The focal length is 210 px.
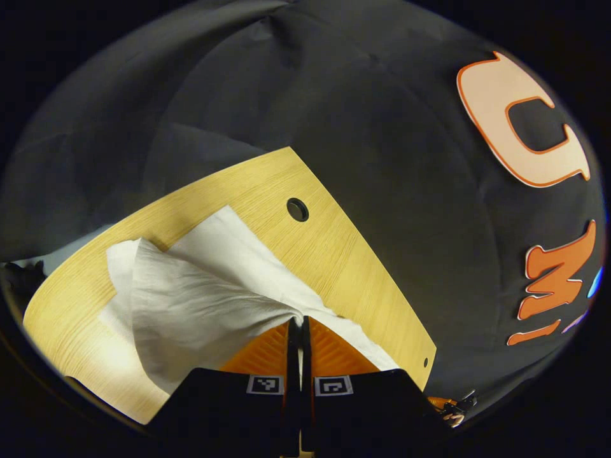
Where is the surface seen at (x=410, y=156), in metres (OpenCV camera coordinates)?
(0.202, -0.159, 0.334)

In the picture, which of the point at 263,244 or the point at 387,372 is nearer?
the point at 387,372

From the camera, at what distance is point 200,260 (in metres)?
0.230

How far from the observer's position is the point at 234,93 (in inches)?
11.99

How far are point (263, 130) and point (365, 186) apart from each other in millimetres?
268

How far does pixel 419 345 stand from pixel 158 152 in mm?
1057

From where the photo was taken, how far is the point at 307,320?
0.446ft

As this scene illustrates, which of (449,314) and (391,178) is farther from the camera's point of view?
(449,314)

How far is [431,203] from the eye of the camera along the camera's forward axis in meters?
0.364

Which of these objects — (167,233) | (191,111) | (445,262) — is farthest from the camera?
(445,262)

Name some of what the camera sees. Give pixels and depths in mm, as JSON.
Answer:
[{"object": "wooden table", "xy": [332, 254], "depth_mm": 422}]

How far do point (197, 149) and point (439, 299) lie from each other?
79.8cm

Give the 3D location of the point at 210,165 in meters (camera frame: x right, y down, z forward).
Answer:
(-0.228, -0.176, 0.435)

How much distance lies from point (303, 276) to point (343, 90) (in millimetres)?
407

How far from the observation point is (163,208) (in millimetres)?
222

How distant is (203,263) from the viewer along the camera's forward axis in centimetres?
23.0

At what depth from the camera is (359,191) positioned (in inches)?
17.51

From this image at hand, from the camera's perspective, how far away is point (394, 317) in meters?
0.496
